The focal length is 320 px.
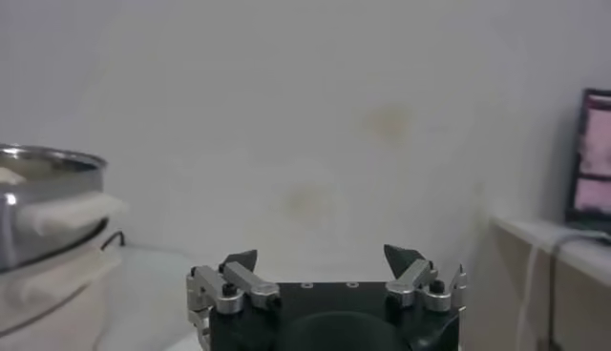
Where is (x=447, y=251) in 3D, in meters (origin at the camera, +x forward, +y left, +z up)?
(0.651, -0.290, -0.146)

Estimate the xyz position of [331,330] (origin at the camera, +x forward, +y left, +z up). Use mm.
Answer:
(128, -10, -61)

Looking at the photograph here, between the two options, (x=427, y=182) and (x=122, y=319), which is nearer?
(x=122, y=319)

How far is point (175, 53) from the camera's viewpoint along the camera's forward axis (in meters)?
0.609

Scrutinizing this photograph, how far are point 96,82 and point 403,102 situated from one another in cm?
60.9

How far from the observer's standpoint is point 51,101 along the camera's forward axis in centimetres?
62.8

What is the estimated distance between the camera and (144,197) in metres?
0.642

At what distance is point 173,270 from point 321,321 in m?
0.527

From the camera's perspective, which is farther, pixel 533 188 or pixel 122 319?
pixel 533 188

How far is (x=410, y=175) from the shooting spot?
24.75 inches

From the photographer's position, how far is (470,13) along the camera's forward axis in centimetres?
58.5

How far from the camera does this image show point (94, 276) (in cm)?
29.5

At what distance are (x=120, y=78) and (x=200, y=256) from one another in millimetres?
390

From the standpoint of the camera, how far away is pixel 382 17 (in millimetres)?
588

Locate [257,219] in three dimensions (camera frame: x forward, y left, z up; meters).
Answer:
(0.644, 0.103, -0.079)

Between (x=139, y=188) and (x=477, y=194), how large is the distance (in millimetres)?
688

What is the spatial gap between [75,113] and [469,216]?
0.827 m

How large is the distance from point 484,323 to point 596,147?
1.357 ft

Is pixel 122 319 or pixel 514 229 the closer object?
pixel 122 319

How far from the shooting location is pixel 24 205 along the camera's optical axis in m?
0.261

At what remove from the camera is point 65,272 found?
0.281 m
